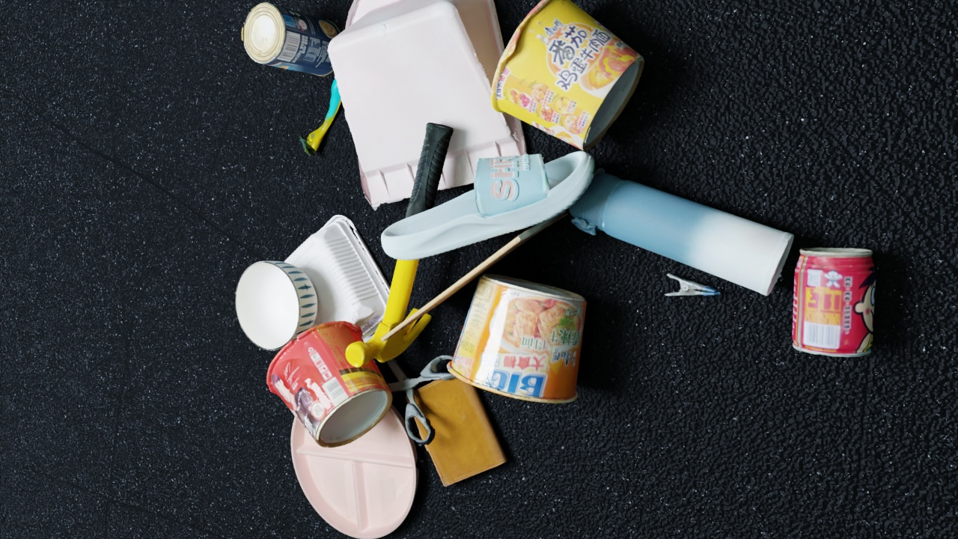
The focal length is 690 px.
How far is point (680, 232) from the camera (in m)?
0.67
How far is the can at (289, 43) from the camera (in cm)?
90.5
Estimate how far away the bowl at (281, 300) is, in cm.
91.3
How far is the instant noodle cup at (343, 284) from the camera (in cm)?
95.2
